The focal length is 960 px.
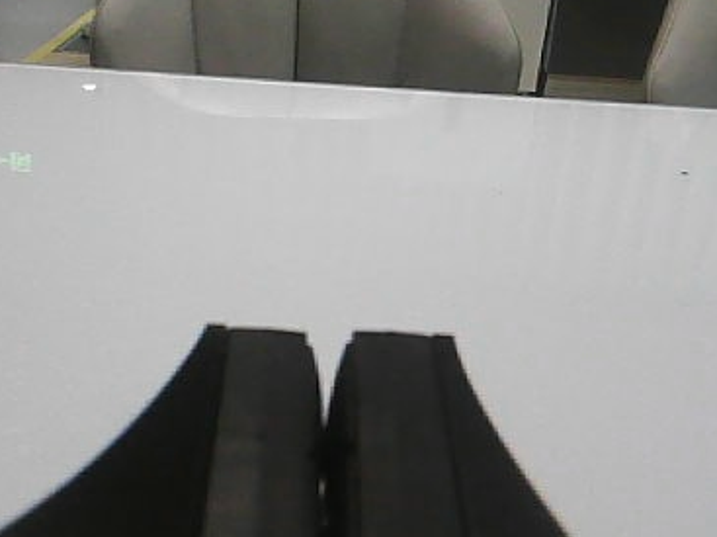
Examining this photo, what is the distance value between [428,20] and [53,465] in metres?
0.818

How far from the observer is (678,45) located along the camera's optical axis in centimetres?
100.0

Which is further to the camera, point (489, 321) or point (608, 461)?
point (489, 321)

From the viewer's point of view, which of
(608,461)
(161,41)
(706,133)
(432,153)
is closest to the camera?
(608,461)

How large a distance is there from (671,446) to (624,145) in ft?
1.372

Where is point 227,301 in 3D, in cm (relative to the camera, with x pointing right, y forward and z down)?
(-7.2, 52.5, 1.8)

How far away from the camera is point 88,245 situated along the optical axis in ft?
1.880

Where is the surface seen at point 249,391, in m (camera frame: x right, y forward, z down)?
(-0.011, 0.100, 0.013)

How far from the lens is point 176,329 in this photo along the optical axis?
1.631 feet

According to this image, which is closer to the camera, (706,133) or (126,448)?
(126,448)

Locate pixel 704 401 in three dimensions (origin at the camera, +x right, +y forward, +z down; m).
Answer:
(0.165, 0.473, 0.063)

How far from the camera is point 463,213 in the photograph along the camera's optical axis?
2.154ft

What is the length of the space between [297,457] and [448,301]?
17.94 inches

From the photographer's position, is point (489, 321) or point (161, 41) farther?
point (161, 41)

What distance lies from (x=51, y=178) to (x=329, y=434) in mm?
600

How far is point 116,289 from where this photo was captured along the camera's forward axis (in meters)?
0.527

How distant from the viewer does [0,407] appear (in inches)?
16.86

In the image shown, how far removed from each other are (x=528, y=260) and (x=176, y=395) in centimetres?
51.2

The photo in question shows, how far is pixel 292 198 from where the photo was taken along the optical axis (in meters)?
0.660

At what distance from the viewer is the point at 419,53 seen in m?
1.108

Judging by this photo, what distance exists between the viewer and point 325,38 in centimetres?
113.9

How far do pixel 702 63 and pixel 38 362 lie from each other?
799 millimetres

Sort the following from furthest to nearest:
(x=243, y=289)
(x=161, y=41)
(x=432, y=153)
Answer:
(x=161, y=41) → (x=432, y=153) → (x=243, y=289)
